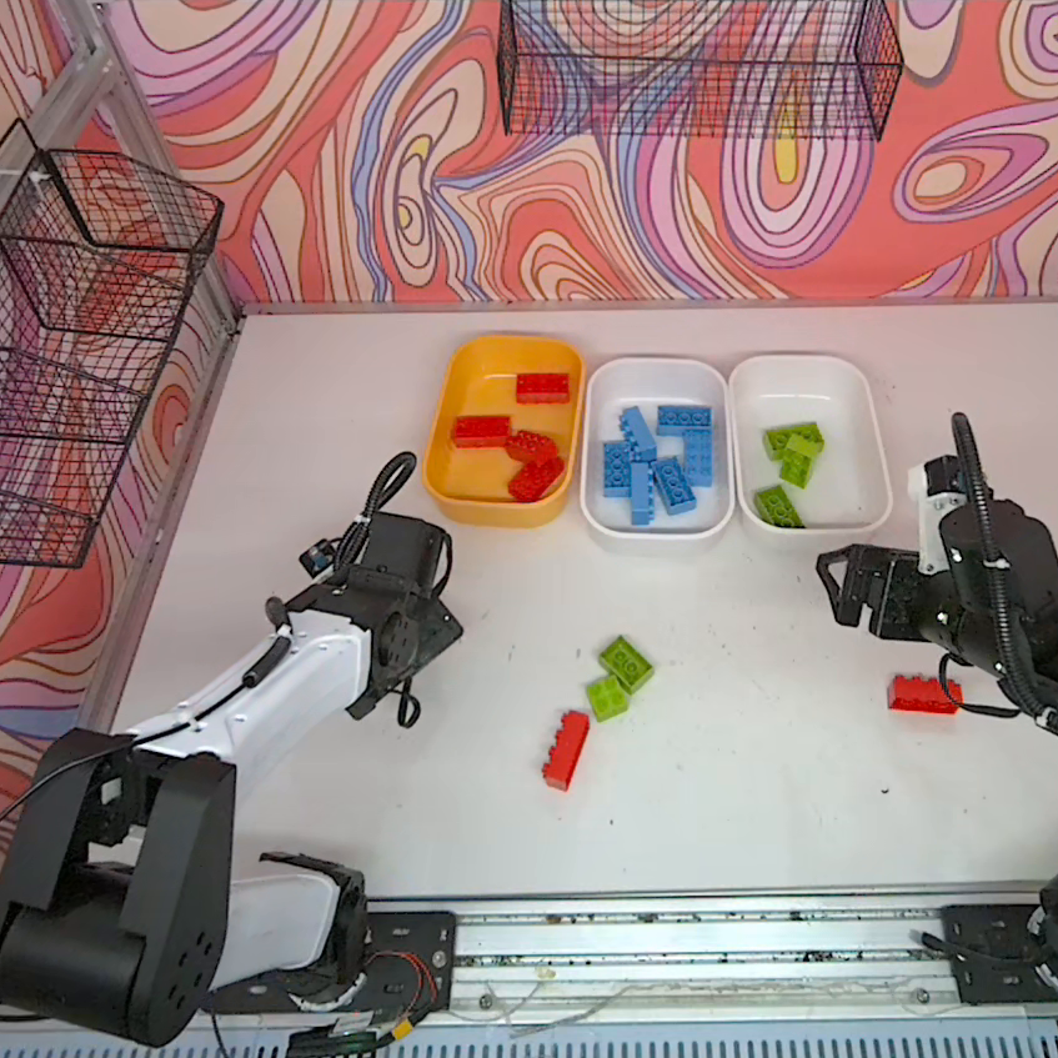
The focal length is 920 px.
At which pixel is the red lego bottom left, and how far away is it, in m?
(567, 743), 0.842 m
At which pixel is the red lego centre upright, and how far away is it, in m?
(527, 389), 1.119 m
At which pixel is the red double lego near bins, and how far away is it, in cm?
(470, 432), 108.2 cm
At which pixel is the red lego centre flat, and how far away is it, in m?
(538, 466), 1.035 m
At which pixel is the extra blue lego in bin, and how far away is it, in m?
(701, 446), 1.078 m
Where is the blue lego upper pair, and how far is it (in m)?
(638, 434), 1.078 m
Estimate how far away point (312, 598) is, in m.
0.654
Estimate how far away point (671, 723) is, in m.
0.886
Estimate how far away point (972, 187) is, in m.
1.162
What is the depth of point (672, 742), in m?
0.872
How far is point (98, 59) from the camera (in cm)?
95.2
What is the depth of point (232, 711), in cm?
50.2
